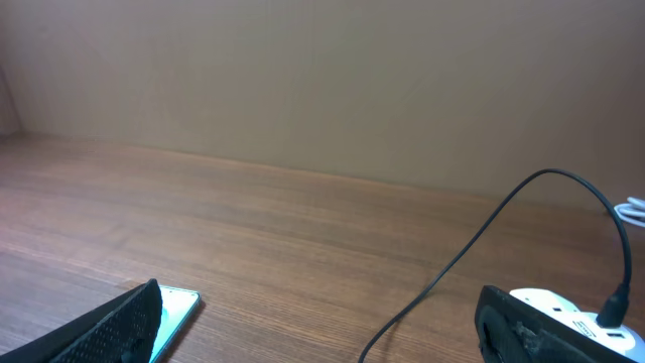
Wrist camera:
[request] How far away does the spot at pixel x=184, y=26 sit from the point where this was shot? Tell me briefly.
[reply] 62.4 cm.
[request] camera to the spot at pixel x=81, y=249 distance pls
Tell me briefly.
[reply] Roughly 41.5 cm from the viewpoint.
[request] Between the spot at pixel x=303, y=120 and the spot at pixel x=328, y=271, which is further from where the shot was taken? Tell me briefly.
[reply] I think the spot at pixel x=303, y=120.
